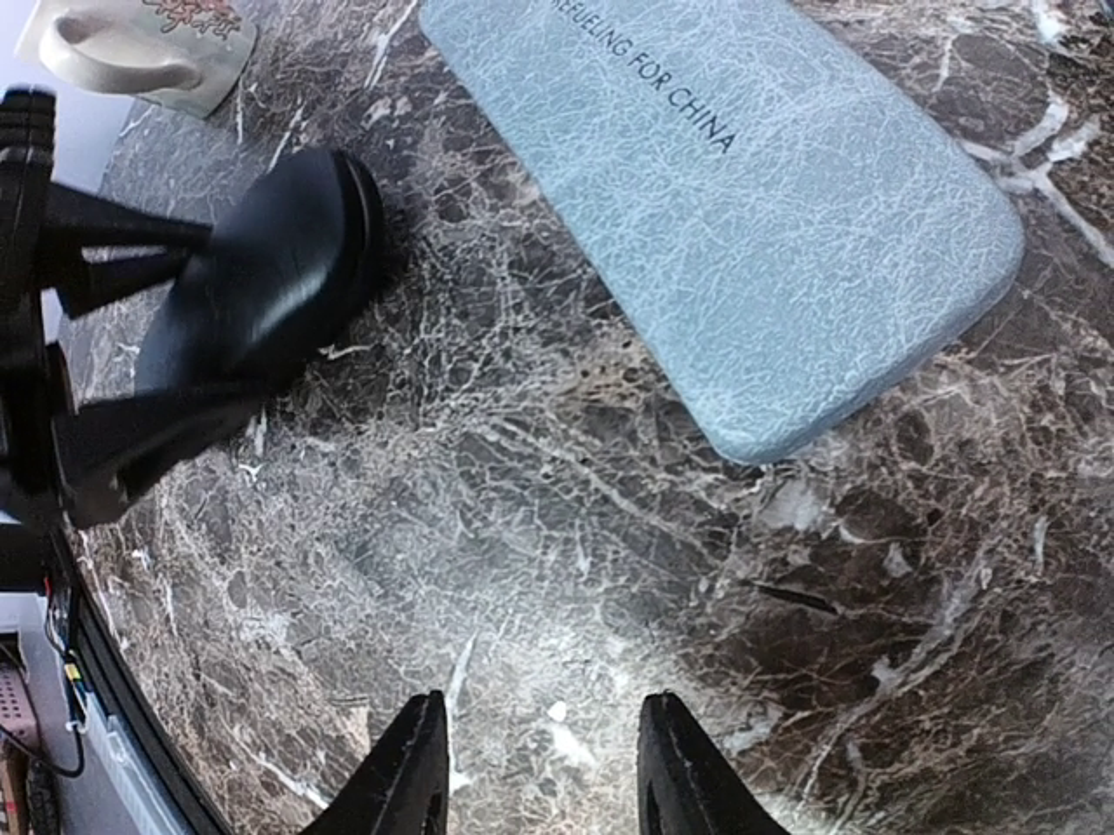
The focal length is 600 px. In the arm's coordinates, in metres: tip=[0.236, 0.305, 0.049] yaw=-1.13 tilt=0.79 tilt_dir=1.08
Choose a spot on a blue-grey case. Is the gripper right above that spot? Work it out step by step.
Blue-grey case: pixel (787, 227)
Where the gripper would land: (635, 669)
Error right in the picture ≈ 0.045 m
Error up in the picture ≈ 0.081 m
Picture right, in the arm's axes = (cos(yaw), sin(yaw)) = (cos(-1.13), sin(-1.13)) = (0.427, -0.904)
Picture up, in the arm's axes = (-sin(yaw), cos(yaw)) = (0.904, 0.427)
Move = error right × picture right + error up × picture up = 0.045 × (0.427, -0.904) + 0.081 × (0.904, 0.427) = (0.092, -0.006) m
Goal = tip + move = (0.236, 0.305) + (0.092, -0.006) = (0.328, 0.299) m
Length of the move = √(0.092² + (-0.006)²) = 0.092 m
Lined up (within 0.02 m)? 0.092 ≥ 0.02, so no
